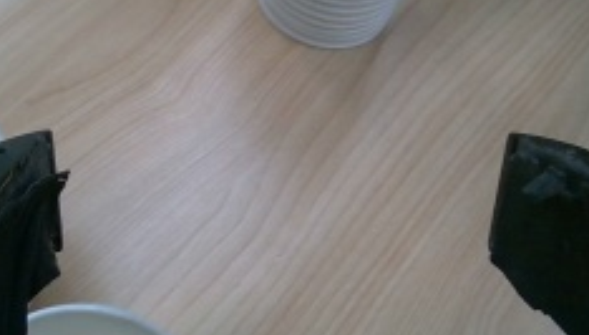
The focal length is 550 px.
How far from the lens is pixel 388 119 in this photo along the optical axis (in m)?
0.266

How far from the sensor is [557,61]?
29.8 cm

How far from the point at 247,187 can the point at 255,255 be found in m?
0.030

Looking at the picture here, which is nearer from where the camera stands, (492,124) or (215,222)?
(215,222)

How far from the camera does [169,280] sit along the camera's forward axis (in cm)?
21.7

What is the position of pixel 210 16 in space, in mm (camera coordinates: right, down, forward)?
(-43, -76, 272)

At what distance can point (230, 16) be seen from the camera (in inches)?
10.79

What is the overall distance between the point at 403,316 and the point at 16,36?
217mm

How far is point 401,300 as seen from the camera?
0.762 feet

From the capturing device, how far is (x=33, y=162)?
84 millimetres

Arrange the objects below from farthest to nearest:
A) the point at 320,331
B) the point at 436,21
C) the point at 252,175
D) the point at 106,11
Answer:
the point at 436,21, the point at 106,11, the point at 252,175, the point at 320,331

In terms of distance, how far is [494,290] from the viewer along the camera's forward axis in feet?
0.793

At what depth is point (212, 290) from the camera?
0.717 ft

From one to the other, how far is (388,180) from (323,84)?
56 millimetres

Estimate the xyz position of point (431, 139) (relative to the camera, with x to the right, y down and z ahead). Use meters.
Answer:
(0.063, -0.013, 0.266)

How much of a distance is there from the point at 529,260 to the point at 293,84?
0.598 feet

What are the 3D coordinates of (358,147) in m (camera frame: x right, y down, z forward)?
(0.028, -0.009, 0.257)

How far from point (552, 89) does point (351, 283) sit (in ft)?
0.486

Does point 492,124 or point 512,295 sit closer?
point 512,295

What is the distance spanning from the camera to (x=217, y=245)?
0.742ft

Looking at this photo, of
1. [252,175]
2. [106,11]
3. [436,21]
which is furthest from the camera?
[436,21]
